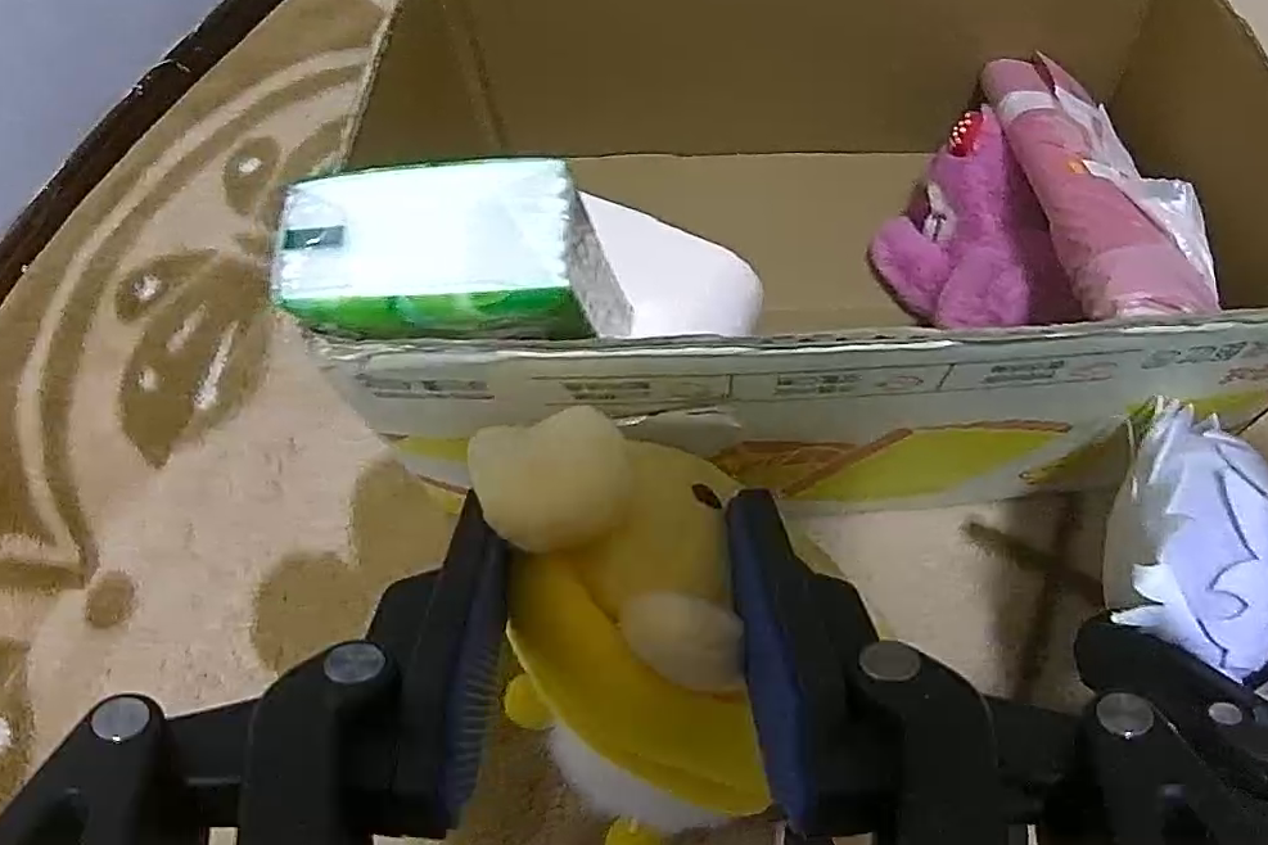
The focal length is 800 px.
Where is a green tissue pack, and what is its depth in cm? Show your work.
Position in the image: (440, 254)
Edges: (452, 163), (452, 339)
Apparent span = 339 - 163 = 176 px
Physical span: about 2.9 cm
Depth = focal length * physical span / apparent span = 800 * 2.9 / 176 = 13.2 cm
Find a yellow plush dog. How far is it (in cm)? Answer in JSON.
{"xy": [617, 627], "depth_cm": 10.1}
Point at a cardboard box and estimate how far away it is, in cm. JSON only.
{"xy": [825, 356], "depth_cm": 13.1}
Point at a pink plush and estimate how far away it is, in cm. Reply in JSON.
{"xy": [964, 254], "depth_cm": 22.3}
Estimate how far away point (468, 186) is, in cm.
12.9
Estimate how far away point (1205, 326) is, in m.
0.123
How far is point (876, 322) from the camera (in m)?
0.248
